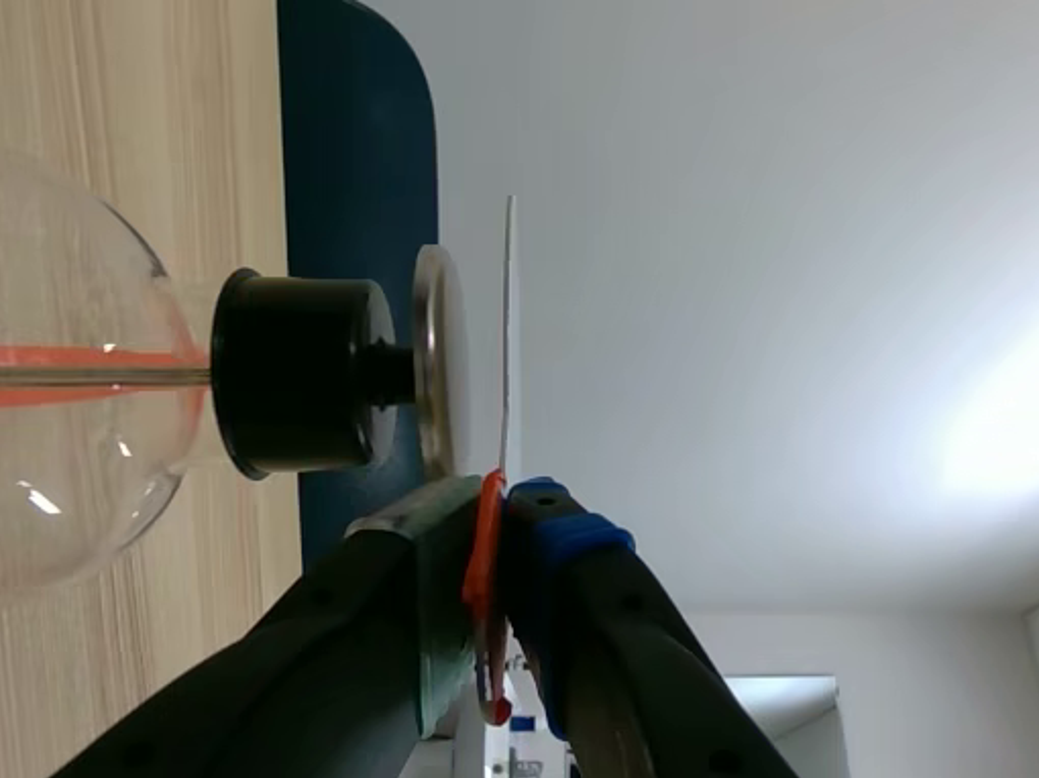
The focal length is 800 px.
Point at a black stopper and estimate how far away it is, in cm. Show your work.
Position in the image: (310, 377)
Edge pixels: (303, 280), (321, 466)
Apparent span = sqrt((321 - 303)^2 + (466 - 280)^2) = 187 px
Physical span: about 3.4 cm
Distance from the camera = focal length * physical span / apparent span = 800 * 3.4 / 187 = 14.5 cm
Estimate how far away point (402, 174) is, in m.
0.59
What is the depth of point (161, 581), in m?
0.34
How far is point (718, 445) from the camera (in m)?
1.67
